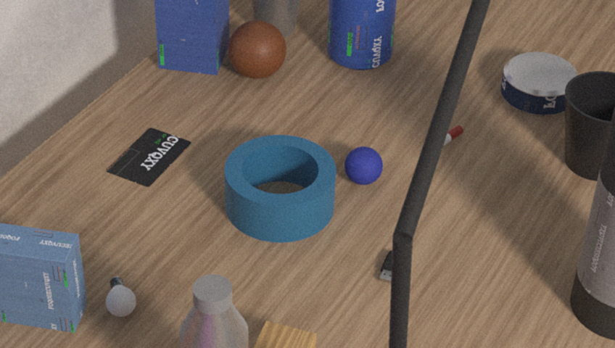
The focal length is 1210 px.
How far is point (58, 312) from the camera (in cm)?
107.5
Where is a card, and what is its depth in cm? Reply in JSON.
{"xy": [149, 156], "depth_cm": 128.4}
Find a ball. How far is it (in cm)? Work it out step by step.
Location: (363, 165)
Endpoints: (344, 165), (382, 165)
Apparent span = 382 - 344 = 38 px
Physical span ≈ 3.9 cm
Distance = focal length · physical span / apparent span = 1210 · 3.9 / 38 = 124.2 cm
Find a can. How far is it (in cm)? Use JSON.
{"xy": [537, 83], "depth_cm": 134.7}
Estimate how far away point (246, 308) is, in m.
1.119
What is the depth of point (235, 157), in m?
1.212
